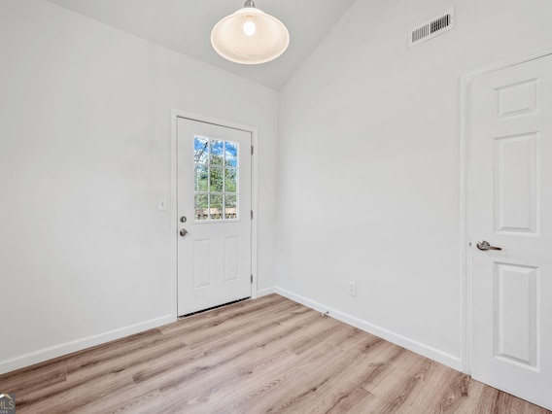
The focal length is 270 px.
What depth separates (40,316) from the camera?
1.97 metres

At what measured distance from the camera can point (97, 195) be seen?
2.21 metres

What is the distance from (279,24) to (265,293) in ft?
9.67

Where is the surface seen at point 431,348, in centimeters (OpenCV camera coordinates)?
(123, 112, 217)

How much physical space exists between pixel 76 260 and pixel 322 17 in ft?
10.6

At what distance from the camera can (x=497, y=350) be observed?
1865 mm

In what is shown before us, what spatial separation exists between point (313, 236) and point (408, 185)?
1180 mm

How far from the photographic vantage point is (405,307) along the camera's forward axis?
2.33 meters

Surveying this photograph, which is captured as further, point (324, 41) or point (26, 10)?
point (324, 41)

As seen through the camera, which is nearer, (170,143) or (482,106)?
(482,106)

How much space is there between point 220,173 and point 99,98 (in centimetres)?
130

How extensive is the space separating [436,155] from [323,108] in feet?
4.32

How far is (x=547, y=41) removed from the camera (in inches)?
66.6

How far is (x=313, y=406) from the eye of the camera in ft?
5.36

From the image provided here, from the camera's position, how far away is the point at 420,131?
2.23 meters

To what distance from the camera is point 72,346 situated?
6.89ft

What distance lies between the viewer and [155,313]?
257 cm

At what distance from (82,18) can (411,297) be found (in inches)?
140

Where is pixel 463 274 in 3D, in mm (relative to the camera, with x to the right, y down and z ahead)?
(1361, 494, 2015)

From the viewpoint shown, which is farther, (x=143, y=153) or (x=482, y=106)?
(x=143, y=153)

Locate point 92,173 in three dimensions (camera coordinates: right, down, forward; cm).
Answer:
(-156, -28, 219)
